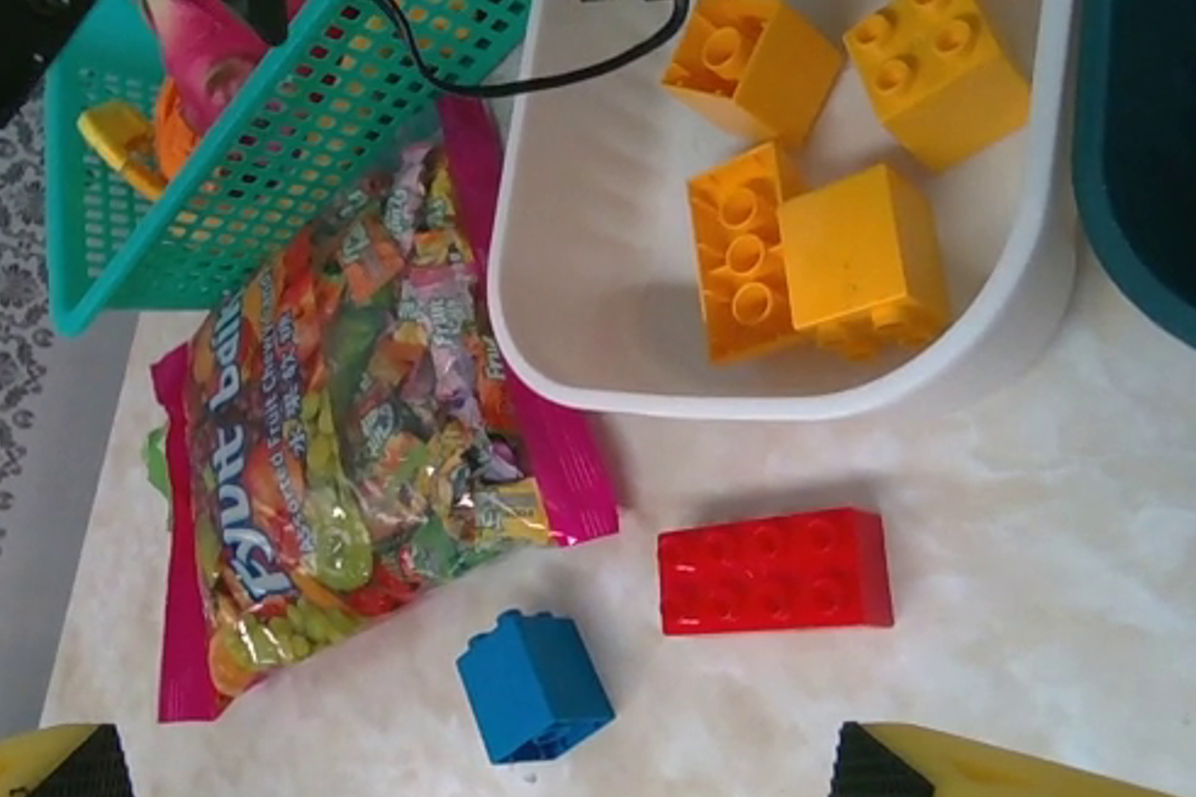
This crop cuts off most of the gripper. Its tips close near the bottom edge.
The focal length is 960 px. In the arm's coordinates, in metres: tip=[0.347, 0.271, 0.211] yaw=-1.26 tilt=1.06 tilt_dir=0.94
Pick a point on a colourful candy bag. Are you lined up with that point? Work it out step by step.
Colourful candy bag: pixel (347, 449)
Spot straight below the gripper: (1094, 745)
Gap right in the picture ≈ -0.227 m
Gap up in the picture ≈ 0.112 m
Picture right, in the arm's axes = (cos(yaw), sin(yaw)) = (cos(-1.26), sin(-1.26)) = (0.306, -0.952)
Picture up, in the arm's axes = (-sin(yaw), cos(yaw)) = (0.952, 0.306)
Move = gap right × picture right + gap up × picture up = -0.227 × (0.306, -0.952) + 0.112 × (0.952, 0.306) = (0.037, 0.250) m
New position = tip + move = (0.347, 0.271) + (0.037, 0.250) = (0.384, 0.521) m
Distance to move = √(0.037² + 0.250²) = 0.253 m
Lined up (within 0.02 m)? 0.253 ≥ 0.02, so no
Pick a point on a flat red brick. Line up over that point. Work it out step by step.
Flat red brick: pixel (773, 569)
Spot straight below the gripper: (1094, 745)
Gap right in the picture ≈ -0.067 m
Gap up in the picture ≈ 0.048 m
Picture right, in the arm's axes = (cos(yaw), sin(yaw)) = (cos(-1.26), sin(-1.26)) = (0.306, -0.952)
Picture up, in the arm's axes = (-sin(yaw), cos(yaw)) = (0.952, 0.306)
Move = gap right × picture right + gap up × picture up = -0.067 × (0.306, -0.952) + 0.048 × (0.952, 0.306) = (0.025, 0.078) m
New position = tip + move = (0.347, 0.271) + (0.025, 0.078) = (0.372, 0.349) m
Distance to move = √(0.025² + 0.078²) = 0.082 m
Lined up already (within 0.02 m)? 0.082 ≥ 0.02, so no
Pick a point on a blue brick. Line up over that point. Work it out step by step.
Blue brick: pixel (537, 686)
Spot straight below the gripper: (1094, 745)
Gap right in the picture ≈ -0.146 m
Gap up in the picture ≈ 0.019 m
Picture right, in the arm's axes = (cos(yaw), sin(yaw)) = (cos(-1.26), sin(-1.26)) = (0.306, -0.952)
Picture up, in the arm's axes = (-sin(yaw), cos(yaw)) = (0.952, 0.306)
Move = gap right × picture right + gap up × picture up = -0.146 × (0.306, -0.952) + 0.019 × (0.952, 0.306) = (-0.027, 0.145) m
New position = tip + move = (0.347, 0.271) + (-0.027, 0.145) = (0.320, 0.416) m
Distance to move = √((-0.027)² + 0.145²) = 0.147 m
Lined up already (within 0.02 m)? 0.147 ≥ 0.02, so no
